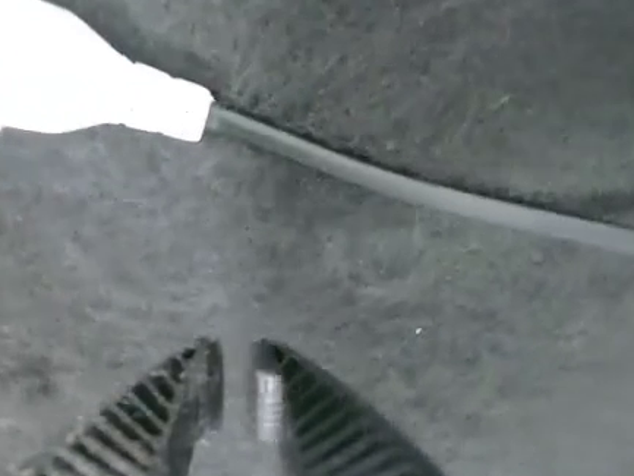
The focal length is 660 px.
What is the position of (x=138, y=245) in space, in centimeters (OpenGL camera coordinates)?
(-3.7, -0.1, -13.7)

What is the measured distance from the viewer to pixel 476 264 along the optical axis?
0.147 metres

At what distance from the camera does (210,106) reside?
0.396 feet

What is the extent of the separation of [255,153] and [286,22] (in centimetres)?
2.5

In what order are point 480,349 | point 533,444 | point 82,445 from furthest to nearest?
point 533,444 → point 480,349 → point 82,445

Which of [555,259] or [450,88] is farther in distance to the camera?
[555,259]

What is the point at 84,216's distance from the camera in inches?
5.18

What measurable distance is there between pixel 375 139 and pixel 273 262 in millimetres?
35

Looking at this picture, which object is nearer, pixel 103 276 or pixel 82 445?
pixel 82 445

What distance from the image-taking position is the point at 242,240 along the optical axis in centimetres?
13.9

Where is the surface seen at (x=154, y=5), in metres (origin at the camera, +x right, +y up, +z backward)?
(-0.027, 0.038, -0.110)

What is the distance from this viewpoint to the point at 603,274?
5.99 inches

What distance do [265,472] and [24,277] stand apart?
0.089 meters

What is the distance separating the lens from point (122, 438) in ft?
0.315

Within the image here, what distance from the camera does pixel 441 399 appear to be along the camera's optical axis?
0.173 m

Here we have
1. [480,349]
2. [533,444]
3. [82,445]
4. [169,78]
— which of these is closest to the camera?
[82,445]

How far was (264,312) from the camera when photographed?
5.93 inches

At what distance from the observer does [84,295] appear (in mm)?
144

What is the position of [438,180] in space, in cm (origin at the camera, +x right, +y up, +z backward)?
(2.4, 1.1, -13.4)

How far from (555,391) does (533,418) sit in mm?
11

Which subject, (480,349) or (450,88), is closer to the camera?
(450,88)

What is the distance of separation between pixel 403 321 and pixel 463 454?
5.6cm
